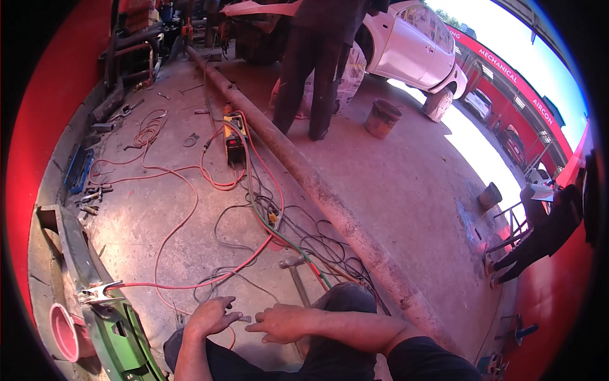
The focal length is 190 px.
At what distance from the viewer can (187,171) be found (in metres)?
1.000

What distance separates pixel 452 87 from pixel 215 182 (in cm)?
395.3

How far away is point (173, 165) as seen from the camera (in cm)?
100.0

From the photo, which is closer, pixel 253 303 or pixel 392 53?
pixel 253 303

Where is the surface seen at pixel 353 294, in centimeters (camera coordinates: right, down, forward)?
(12.0, 22.2, 40.0)

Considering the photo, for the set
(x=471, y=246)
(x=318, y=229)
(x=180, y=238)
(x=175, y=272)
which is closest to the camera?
(x=175, y=272)

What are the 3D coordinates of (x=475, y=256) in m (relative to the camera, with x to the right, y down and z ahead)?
(1.577, 0.530, 1.174)

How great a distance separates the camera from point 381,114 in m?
1.554

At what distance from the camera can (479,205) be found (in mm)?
1680

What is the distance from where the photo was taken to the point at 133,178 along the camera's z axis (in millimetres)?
844

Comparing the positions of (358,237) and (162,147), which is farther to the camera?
(162,147)

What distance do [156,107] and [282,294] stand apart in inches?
72.14

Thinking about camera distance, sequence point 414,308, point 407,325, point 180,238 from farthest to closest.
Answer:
point 180,238 → point 414,308 → point 407,325

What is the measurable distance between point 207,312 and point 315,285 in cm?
58.4

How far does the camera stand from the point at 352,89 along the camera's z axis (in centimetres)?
157.7

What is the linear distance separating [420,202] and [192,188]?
5.361ft

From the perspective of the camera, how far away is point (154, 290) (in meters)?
0.590

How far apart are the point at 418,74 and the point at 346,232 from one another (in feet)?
8.401

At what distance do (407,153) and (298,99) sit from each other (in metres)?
1.297

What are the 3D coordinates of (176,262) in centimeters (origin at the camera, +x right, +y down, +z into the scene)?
(-57.3, 29.3, 71.2)

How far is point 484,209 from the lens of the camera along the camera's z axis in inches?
63.91

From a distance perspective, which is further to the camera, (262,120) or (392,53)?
(392,53)

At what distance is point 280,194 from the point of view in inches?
42.35
